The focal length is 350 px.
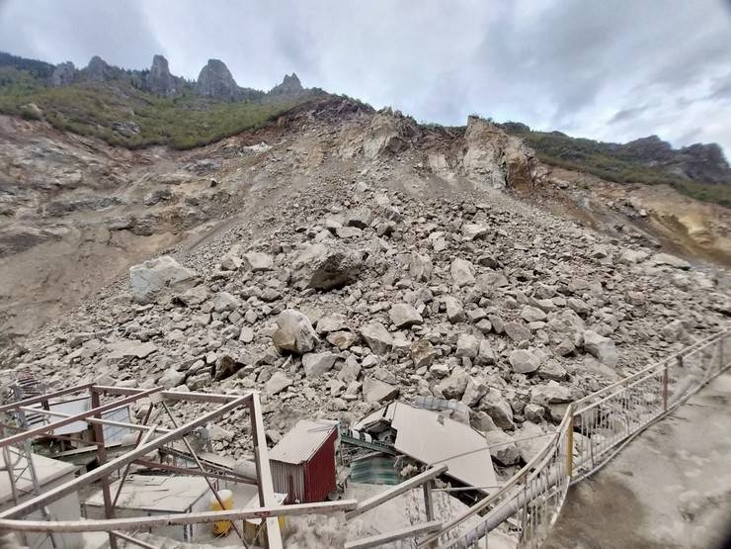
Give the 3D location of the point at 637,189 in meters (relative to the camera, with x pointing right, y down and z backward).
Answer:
(17.04, -5.32, -21.67)

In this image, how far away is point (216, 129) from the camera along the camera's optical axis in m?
25.9

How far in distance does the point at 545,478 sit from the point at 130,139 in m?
26.1

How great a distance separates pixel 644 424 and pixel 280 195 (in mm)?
16451

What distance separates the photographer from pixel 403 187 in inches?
631

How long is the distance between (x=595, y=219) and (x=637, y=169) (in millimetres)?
17914

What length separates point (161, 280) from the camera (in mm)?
11453

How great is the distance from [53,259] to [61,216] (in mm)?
2856

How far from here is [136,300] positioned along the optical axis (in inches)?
447

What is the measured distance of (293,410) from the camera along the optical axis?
20.7 feet

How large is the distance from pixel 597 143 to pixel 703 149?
1012cm

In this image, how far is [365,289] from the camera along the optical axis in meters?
9.99

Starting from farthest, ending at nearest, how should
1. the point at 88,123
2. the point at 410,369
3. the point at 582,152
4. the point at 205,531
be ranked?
the point at 582,152 → the point at 88,123 → the point at 410,369 → the point at 205,531

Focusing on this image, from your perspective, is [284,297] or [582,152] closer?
[284,297]

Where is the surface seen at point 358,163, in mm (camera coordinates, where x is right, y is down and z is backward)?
(-392, -5855, -18312)

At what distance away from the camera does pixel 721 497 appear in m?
3.62

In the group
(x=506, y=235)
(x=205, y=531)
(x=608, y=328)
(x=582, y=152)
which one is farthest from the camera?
(x=582, y=152)

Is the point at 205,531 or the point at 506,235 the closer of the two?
the point at 205,531

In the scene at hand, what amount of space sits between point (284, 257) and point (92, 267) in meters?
9.20

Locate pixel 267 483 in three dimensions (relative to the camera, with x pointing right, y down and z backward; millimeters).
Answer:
(-850, 1804, -2994)

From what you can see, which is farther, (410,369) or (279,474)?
(410,369)

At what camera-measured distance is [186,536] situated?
436cm

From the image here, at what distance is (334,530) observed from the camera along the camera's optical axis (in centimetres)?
353
